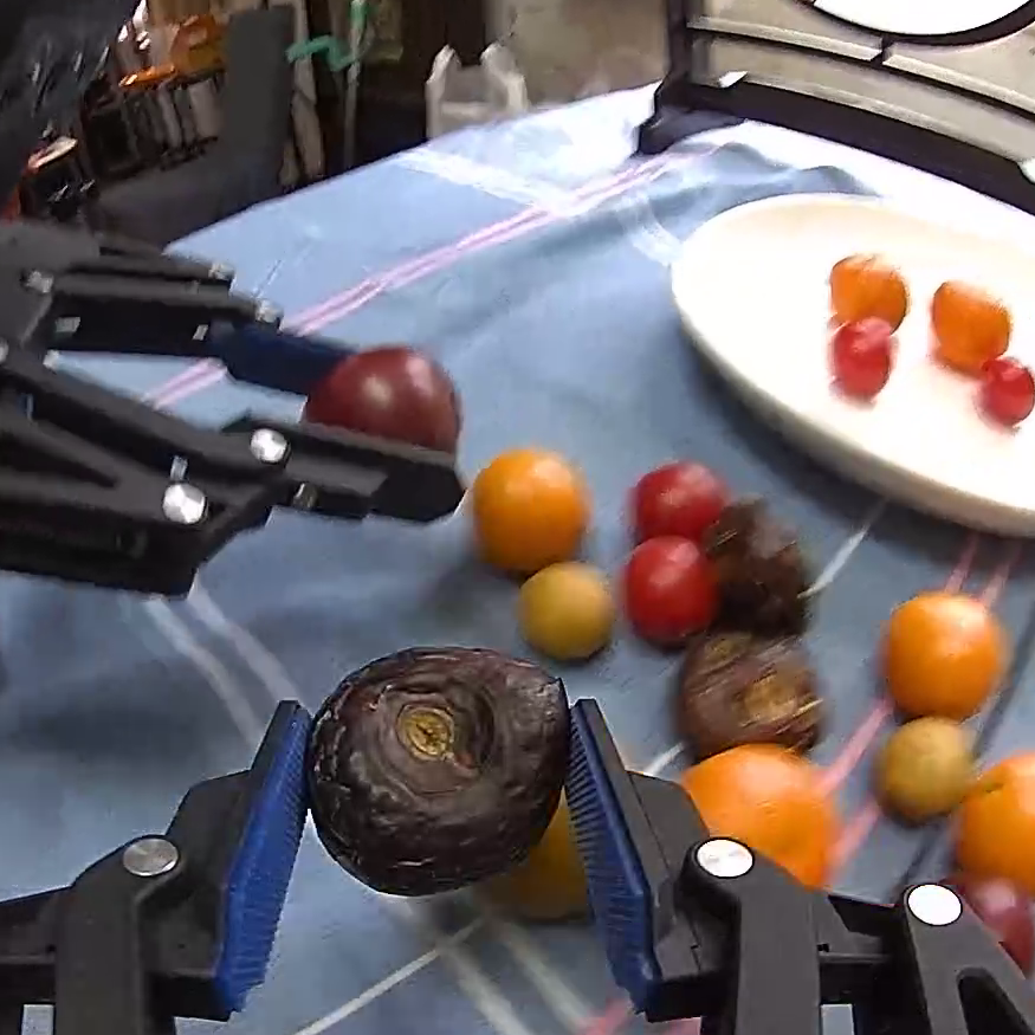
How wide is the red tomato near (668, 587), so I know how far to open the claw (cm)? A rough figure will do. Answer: 3 centimeters
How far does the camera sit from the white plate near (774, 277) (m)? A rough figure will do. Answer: 0.33 meters
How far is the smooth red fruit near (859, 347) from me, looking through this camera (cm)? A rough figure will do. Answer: 24 centimeters
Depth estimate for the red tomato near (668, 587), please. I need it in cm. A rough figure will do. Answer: 19 centimeters
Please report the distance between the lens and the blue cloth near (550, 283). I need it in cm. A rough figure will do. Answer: 35 centimeters
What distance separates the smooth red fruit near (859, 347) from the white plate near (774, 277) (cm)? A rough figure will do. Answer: 10 centimeters
